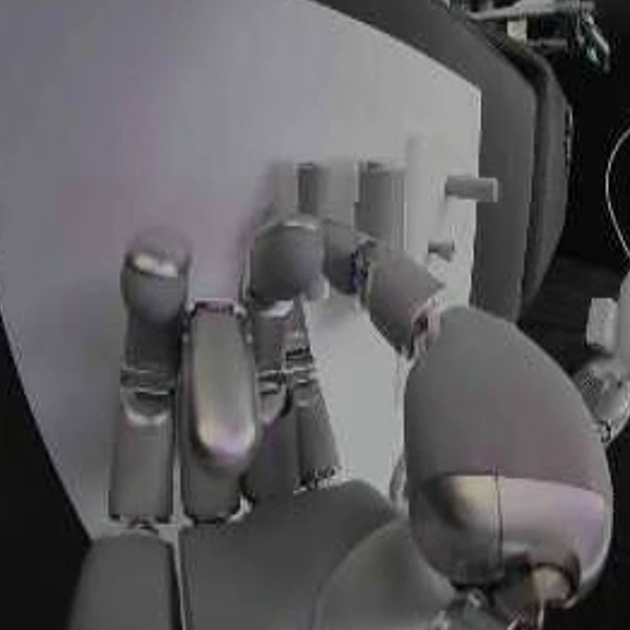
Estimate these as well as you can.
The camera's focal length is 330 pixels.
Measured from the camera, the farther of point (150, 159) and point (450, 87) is point (450, 87).
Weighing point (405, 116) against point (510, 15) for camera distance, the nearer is point (405, 116).
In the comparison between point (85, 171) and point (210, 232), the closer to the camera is point (85, 171).
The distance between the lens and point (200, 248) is 121 mm.
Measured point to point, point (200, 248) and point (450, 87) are 235 mm apart.
